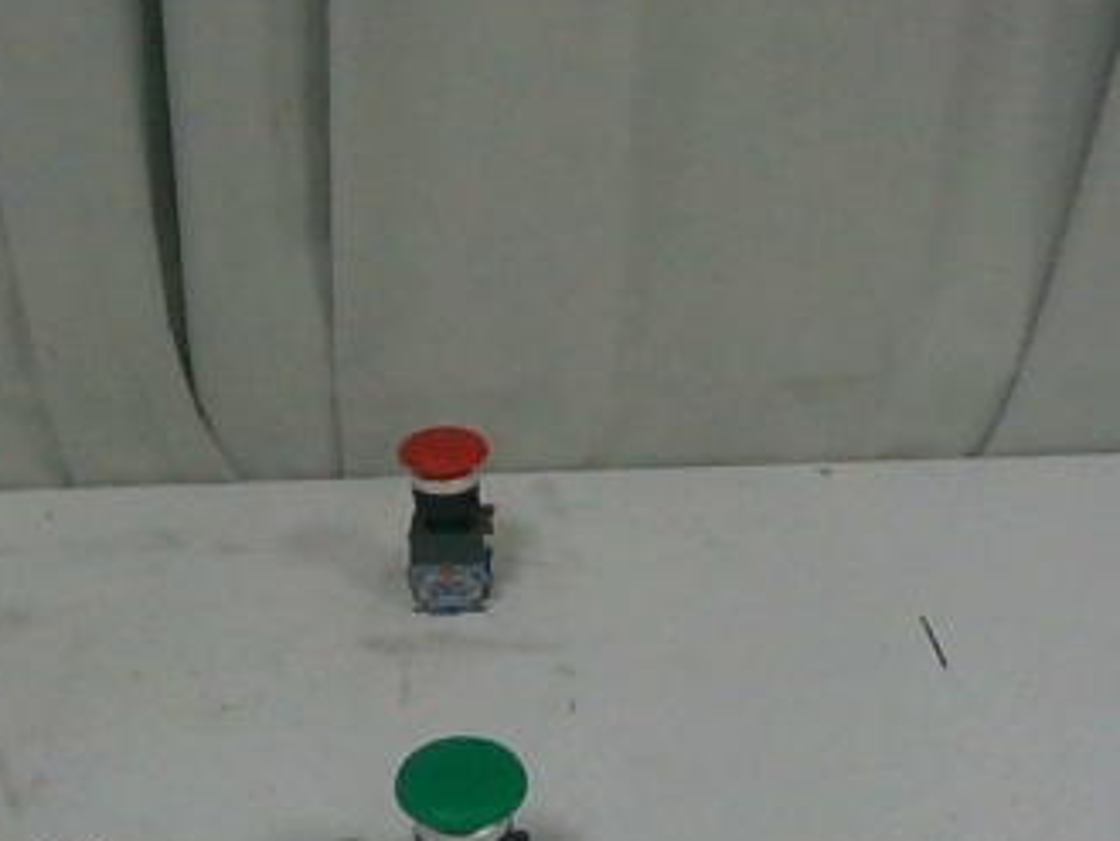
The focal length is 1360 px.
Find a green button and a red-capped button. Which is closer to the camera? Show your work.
Green button: at (461, 788), depth ~ 38.4 cm
Red-capped button: at (444, 451), depth ~ 57.1 cm
Compare the depths: 38.4 < 57.1
Closer: green button
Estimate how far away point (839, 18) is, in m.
0.57
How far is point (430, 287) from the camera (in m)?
0.63
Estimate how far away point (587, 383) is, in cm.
67.2
